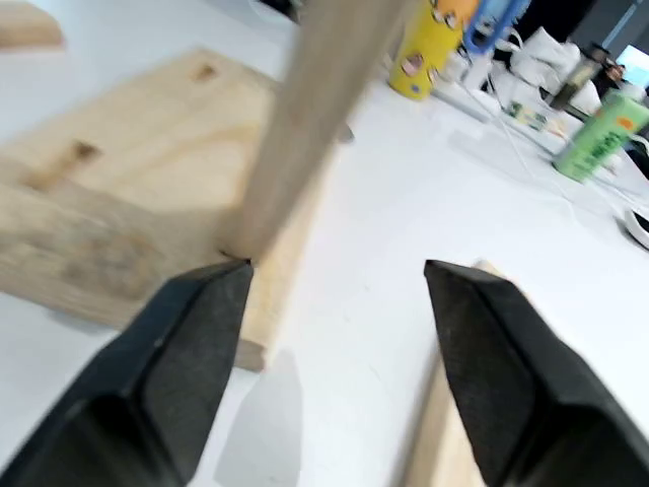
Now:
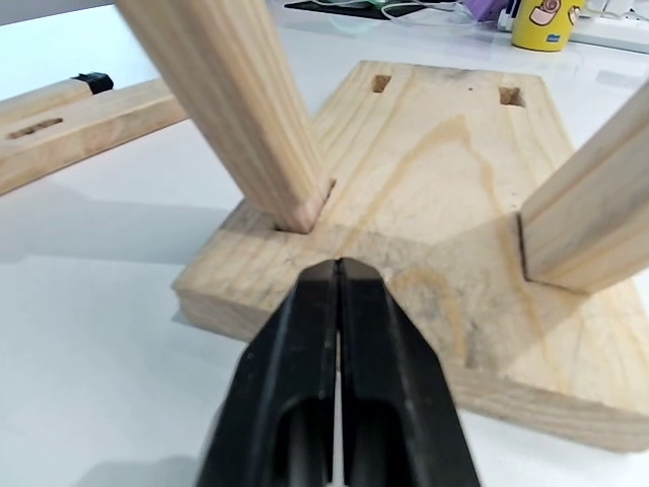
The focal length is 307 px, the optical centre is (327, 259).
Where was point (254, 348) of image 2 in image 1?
on the gripper
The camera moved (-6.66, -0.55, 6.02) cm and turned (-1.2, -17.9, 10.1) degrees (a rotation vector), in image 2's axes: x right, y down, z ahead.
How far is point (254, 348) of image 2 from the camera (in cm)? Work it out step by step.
Same point in image 1: it moves with the camera, so can't triangulate
Depth ≈ 6.4 cm
